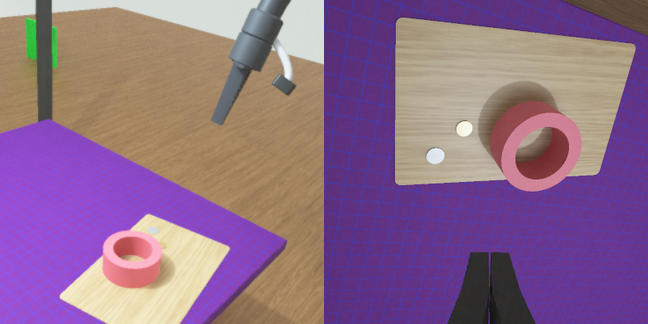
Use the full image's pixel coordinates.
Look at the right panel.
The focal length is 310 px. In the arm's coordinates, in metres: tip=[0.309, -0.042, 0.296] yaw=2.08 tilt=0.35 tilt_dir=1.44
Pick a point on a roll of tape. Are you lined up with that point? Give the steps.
Roll of tape: pixel (548, 162)
Where the gripper would land: (420, 85)
Error right in the picture ≈ 0.170 m
Error up in the picture ≈ -0.114 m
Picture right, in the arm's axes = (cos(yaw), sin(yaw)) = (cos(2.08), sin(2.08)) = (-0.487, 0.873)
Picture up, in the arm's axes = (-sin(yaw), cos(yaw)) = (-0.873, -0.487)
Move = error right * picture right + error up * picture up = 0.170 * (-0.487, 0.873) + (-0.114) * (-0.873, -0.487) = (0.017, 0.204) m
Target = tip + move = (0.309, -0.042) + (0.017, 0.204) = (0.326, 0.162) m
Length of the move = sqrt(0.017^2 + 0.204^2) = 0.205 m
Lined up (within 0.02 m)? 0.205 >= 0.02, so no
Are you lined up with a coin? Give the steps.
Coin: pixel (463, 128)
Where the gripper would land: (420, 85)
Error right in the picture ≈ 0.053 m
Error up in the picture ≈ -0.059 m
Picture right, in the arm's axes = (cos(yaw), sin(yaw)) = (cos(2.08), sin(2.08)) = (-0.487, 0.873)
Picture up, in the arm's axes = (-sin(yaw), cos(yaw)) = (-0.873, -0.487)
Move = error right * picture right + error up * picture up = 0.053 * (-0.487, 0.873) + (-0.059) * (-0.873, -0.487) = (0.026, 0.075) m
Target = tip + move = (0.309, -0.042) + (0.026, 0.075) = (0.335, 0.033) m
Length of the move = sqrt(0.026^2 + 0.075^2) = 0.079 m
Lined up (within 0.02 m)? 0.079 >= 0.02, so no
